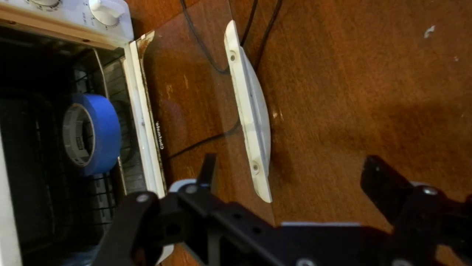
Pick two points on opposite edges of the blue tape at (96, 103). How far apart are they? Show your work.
True span: about 9.8 cm
Edges: (93, 94), (104, 172)
Span in the image = sqrt((104 - 93)^2 + (172 - 94)^2) = 79 px
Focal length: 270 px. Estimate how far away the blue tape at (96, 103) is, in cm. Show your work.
Distance from the camera = focal length * true span / span in the image = 270 * 9.8 / 79 = 33.5 cm
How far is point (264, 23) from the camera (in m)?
0.31
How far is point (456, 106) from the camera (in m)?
0.23
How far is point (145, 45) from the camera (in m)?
0.38
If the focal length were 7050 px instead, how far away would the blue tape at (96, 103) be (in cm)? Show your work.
Distance from the camera = focal length * true span / span in the image = 7050 * 9.8 / 79 = 874.6 cm
